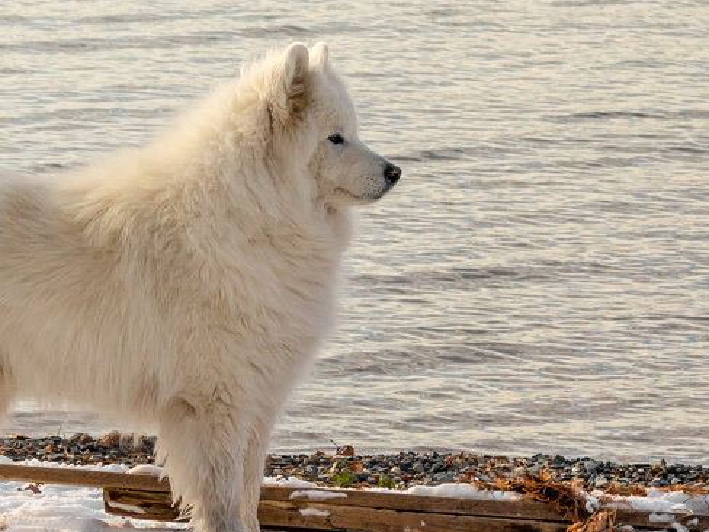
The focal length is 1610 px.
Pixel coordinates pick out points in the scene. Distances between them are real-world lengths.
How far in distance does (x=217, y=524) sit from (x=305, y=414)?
4.14 metres

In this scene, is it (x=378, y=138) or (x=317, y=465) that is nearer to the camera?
(x=317, y=465)

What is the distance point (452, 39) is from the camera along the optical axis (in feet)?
64.7

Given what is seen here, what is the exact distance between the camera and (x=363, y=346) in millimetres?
11602

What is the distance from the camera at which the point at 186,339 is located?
644 centimetres

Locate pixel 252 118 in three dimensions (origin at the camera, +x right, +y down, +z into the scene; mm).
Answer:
(-416, -599, 6550)

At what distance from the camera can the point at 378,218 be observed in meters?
14.5

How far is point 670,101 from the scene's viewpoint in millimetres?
18041

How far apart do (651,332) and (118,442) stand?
447 centimetres

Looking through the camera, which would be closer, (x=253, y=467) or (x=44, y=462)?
(x=253, y=467)

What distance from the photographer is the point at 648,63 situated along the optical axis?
19.3 m

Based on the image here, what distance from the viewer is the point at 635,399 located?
35.9 feet

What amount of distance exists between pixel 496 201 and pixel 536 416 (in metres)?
4.41

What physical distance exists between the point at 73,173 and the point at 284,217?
916 mm

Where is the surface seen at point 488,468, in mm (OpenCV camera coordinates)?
(717, 1094, 8836)

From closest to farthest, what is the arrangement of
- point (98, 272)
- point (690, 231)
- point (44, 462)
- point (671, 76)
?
point (98, 272), point (44, 462), point (690, 231), point (671, 76)

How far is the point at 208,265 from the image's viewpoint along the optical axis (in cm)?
641

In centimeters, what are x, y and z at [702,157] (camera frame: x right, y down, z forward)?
(337, -106, 1623)

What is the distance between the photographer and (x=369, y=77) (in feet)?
59.6

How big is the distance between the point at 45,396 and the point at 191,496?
72cm

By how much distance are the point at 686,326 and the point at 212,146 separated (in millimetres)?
6519

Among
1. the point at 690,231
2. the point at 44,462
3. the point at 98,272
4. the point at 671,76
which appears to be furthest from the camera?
the point at 671,76

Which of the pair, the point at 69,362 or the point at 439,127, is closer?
the point at 69,362
